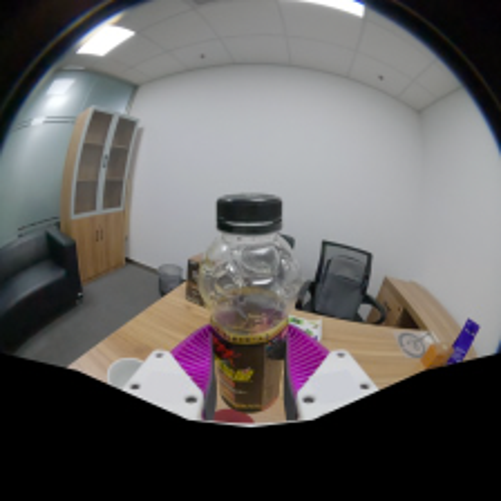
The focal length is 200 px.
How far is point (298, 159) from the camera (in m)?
1.52
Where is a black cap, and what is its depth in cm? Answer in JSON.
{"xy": [249, 213], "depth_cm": 9.1}
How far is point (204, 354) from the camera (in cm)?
9.6
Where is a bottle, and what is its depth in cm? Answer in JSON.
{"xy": [249, 303], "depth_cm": 9.2}
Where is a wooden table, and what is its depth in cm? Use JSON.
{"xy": [153, 327], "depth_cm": 44.9}
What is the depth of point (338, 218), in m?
1.55
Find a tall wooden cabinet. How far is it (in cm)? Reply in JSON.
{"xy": [99, 191], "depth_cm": 152.9}
